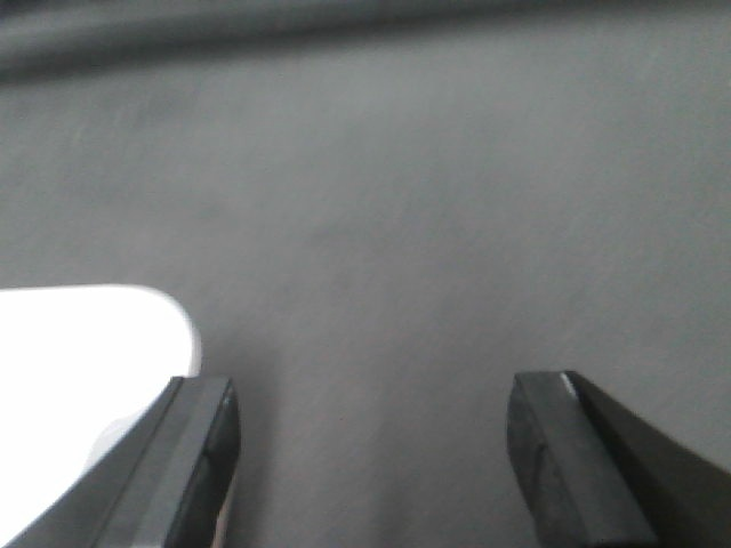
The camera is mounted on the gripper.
Please tell me the depth of the spot at [252, 42] as seen from the camera.
roughly 865 mm
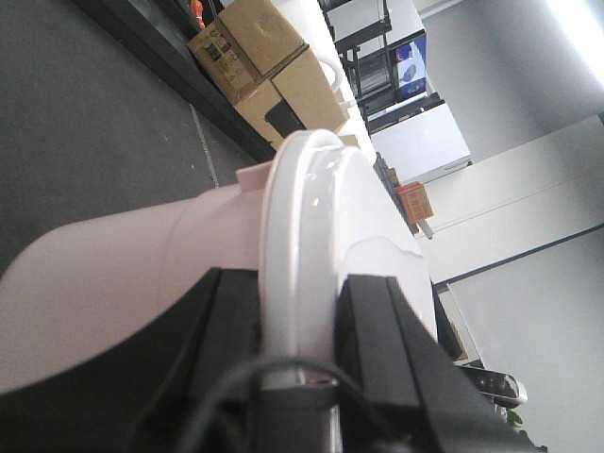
Please tell me the depth of the spot at [127, 409] as seen from the camera.
roughly 63 mm
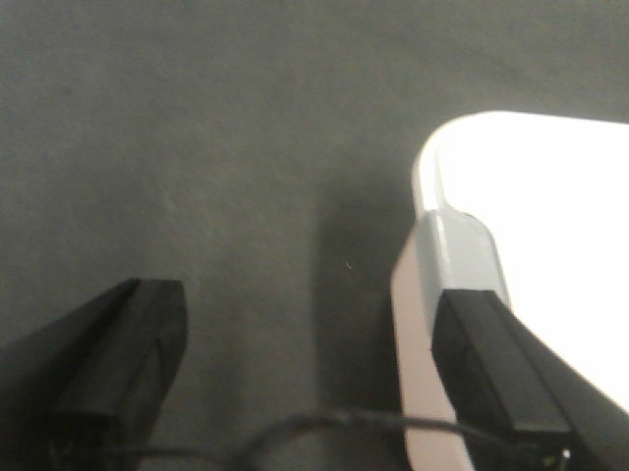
Please tell me the depth of the spot at [342, 447] as seen from the camera.
roughly 323 mm
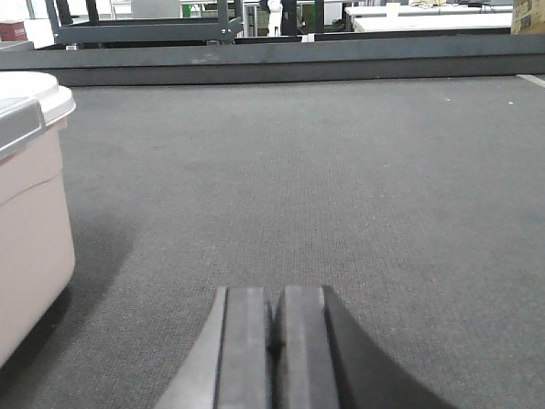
Please tell me the depth of the spot at [449, 157] as seen from the camera.
roughly 544 mm
